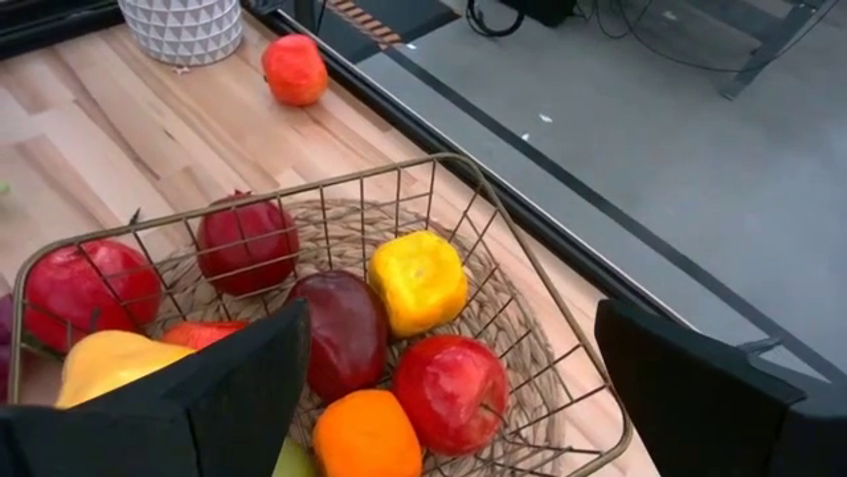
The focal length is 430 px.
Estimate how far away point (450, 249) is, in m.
0.33
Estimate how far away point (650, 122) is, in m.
1.91
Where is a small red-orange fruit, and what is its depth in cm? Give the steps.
Location: (294, 69)
Edge pixels: (267, 84), (322, 58)
Apparent span = √((322 − 267)² + (84 − 58)²) = 61 px
True span ≈ 6.8 cm
Distance from the camera = focal length × true span ÷ apparent span = 430 × 6.8 ÷ 61 = 47.9 cm
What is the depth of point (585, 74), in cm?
202.9
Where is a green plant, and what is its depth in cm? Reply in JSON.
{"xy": [184, 27], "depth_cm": 48.0}
